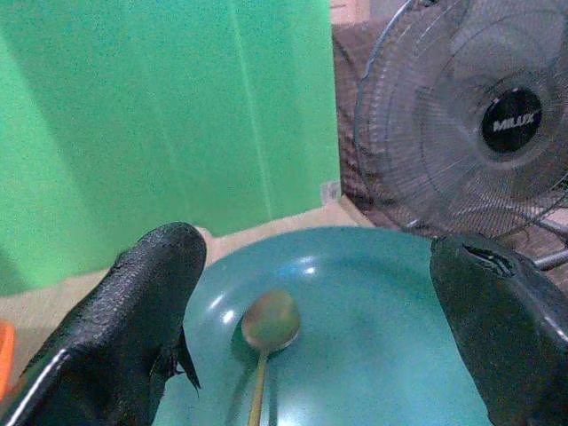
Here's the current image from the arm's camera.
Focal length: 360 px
Subtracting the depth of the point at column 365, row 319 from that of the point at column 193, row 67 gives 5.2 centimeters.
The camera is separated from the spoon near column 265, row 334 by 22.6 centimeters.
The z-distance from the camera to the point at column 547, row 209 is 66.9 centimeters.
The vector from the point at column 366, row 382 to the spoon near column 265, row 334 has a length of 6.6 centimeters.
Relative to the camera, the point at column 555, row 256 sits at a depth of 62.2 centimeters.
The distance between the camera and the point at column 236, row 73 comes out to 29.3 centimeters.
The distance between the lens and the point at column 223, row 378 is 20.8 centimeters.
